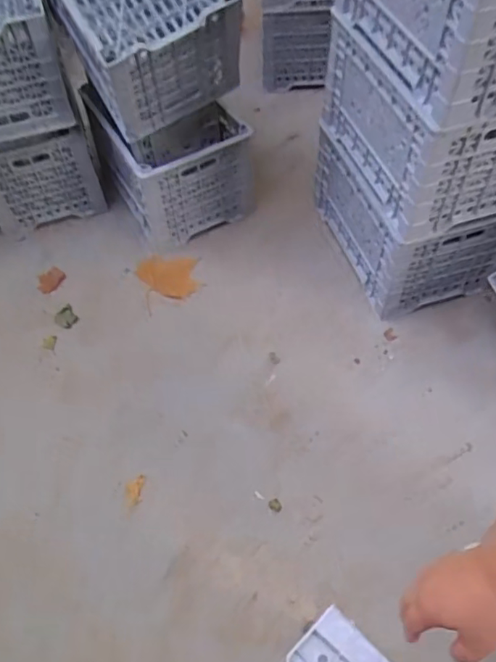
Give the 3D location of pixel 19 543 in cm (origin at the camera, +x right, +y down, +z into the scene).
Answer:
(-41.5, 38.7, 98.3)

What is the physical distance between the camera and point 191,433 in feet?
3.67

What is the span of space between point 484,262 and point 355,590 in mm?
700

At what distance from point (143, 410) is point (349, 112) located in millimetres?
726

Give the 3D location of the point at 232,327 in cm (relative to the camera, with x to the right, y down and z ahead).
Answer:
(-3.6, -0.6, 124.7)

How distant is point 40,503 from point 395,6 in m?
1.03

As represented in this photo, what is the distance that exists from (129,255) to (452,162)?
2.524ft

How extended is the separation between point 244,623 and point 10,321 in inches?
32.48

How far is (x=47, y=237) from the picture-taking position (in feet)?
4.71

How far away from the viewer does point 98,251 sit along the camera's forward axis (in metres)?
1.41

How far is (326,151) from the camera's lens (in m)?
1.32

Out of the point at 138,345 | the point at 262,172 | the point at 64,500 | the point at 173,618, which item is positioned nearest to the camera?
the point at 173,618

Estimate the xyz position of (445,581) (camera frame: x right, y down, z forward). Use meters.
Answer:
(0.165, 0.210, 0.475)

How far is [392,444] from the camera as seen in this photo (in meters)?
1.09

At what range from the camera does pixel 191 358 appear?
1222mm

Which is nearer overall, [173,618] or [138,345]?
[173,618]

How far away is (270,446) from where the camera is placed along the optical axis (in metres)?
1.09

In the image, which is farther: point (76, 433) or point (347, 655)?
point (76, 433)

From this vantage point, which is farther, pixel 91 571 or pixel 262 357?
pixel 262 357

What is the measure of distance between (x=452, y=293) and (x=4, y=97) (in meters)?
1.03

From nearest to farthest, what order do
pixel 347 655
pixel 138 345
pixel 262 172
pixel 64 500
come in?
1. pixel 347 655
2. pixel 64 500
3. pixel 138 345
4. pixel 262 172

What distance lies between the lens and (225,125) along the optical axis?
4.486ft

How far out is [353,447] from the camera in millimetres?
1090
